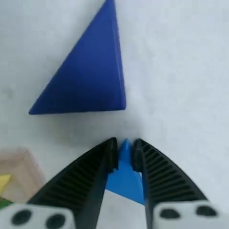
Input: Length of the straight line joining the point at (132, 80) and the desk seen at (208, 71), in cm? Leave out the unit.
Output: 3.6
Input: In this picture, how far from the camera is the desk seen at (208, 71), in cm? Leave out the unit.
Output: 9.9
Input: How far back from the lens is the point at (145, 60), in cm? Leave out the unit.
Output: 9.9
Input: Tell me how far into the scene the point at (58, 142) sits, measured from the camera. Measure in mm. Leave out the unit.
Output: 128
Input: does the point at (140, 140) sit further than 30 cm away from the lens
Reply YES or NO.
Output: NO
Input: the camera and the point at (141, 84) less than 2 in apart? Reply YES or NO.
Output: NO
